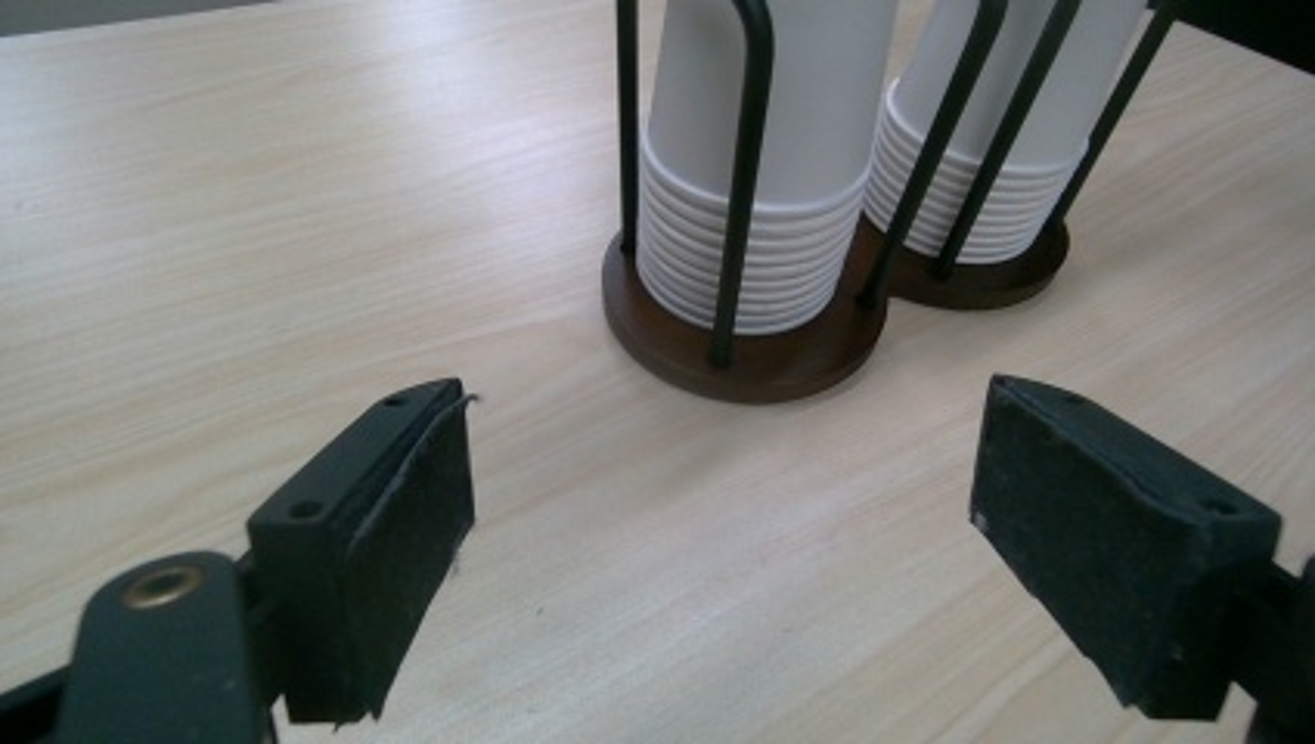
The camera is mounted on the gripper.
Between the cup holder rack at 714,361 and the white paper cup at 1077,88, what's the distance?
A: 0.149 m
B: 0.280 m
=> A
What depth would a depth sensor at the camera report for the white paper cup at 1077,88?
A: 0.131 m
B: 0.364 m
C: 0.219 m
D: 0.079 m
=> C
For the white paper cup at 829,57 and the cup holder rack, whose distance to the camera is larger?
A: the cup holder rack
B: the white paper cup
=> A
